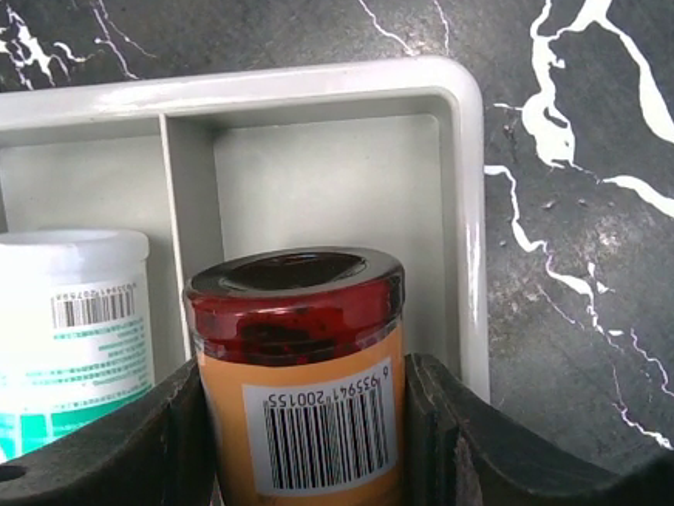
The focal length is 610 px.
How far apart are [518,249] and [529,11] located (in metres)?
0.06

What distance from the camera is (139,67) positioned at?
0.574 ft

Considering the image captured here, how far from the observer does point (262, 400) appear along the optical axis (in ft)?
0.35

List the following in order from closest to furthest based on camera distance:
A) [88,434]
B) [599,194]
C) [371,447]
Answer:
1. [88,434]
2. [371,447]
3. [599,194]

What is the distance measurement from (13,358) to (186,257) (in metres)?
0.05

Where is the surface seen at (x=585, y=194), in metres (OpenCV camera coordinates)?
(0.068, -0.016, 0.167)

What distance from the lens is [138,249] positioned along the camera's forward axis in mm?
156

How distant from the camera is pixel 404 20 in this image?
16.6 centimetres

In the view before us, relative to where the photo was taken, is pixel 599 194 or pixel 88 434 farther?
pixel 599 194

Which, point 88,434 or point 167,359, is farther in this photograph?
point 167,359

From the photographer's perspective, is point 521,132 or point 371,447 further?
point 521,132

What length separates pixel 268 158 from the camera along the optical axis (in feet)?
0.57

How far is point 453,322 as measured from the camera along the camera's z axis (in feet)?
0.52

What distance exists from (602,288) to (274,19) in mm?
117

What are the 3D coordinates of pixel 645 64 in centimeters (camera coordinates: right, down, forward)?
(8.1, -5.0, 16.2)

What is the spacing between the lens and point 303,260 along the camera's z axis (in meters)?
0.14

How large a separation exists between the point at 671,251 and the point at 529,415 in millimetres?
61

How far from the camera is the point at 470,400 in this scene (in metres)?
0.11

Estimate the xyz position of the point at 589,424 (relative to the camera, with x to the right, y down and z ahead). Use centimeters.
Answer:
(7.5, 5.1, 17.4)

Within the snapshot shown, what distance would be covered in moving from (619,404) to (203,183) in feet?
0.44

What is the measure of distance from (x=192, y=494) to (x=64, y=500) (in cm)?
5.3

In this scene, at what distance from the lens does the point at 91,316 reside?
14.4 centimetres

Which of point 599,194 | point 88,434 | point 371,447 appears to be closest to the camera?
point 88,434
